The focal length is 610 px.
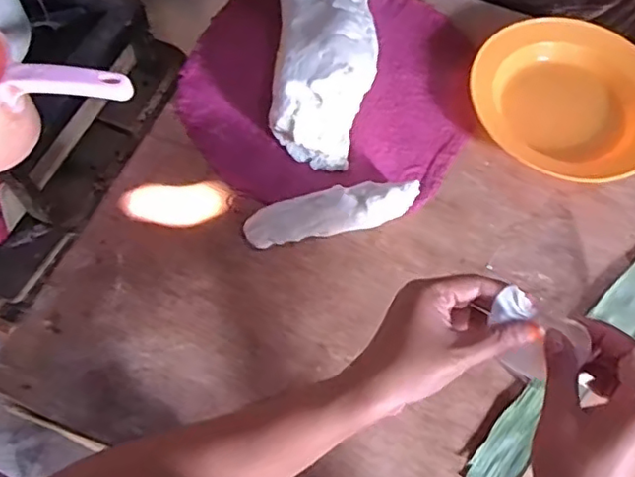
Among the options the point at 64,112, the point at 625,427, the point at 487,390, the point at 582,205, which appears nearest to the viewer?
the point at 625,427

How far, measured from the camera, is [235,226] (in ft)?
2.067

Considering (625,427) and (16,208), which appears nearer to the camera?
(625,427)

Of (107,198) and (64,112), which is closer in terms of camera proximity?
(107,198)

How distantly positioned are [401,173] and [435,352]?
294mm

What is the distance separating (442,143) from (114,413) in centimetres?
43.6

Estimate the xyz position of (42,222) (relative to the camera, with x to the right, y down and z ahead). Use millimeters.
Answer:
(-381, -23, 848)

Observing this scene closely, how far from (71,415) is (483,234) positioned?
42.9 centimetres

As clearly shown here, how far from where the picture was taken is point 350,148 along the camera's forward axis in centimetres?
66.1

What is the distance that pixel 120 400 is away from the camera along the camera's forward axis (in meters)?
0.546

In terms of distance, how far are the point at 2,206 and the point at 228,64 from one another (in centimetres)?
36.2

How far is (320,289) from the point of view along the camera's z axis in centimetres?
60.6

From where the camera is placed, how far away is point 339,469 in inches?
21.07

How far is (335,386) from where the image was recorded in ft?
1.351

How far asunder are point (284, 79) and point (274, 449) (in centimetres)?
36.5

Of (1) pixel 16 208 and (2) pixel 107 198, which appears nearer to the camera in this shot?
(2) pixel 107 198

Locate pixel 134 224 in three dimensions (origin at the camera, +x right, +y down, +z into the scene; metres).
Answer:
(-0.185, -0.015, 0.618)

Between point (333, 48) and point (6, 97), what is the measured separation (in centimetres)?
34.4

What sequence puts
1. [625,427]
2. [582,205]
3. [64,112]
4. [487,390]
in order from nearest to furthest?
[625,427]
[487,390]
[582,205]
[64,112]

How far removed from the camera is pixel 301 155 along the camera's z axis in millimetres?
657

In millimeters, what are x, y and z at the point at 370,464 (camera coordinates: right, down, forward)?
(46, 196, 541)

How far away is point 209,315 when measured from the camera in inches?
23.28

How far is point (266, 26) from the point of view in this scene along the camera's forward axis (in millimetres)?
734
